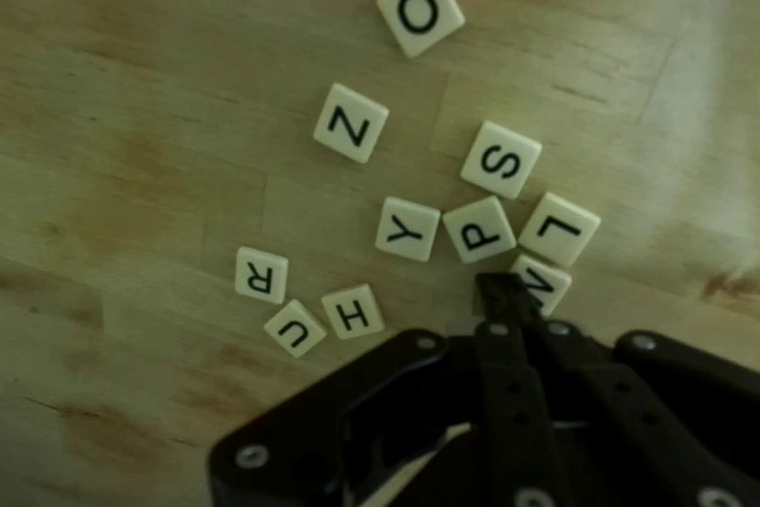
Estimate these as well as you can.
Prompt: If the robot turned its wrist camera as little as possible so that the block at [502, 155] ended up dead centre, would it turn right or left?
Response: Right

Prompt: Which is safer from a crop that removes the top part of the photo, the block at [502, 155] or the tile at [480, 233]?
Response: The tile

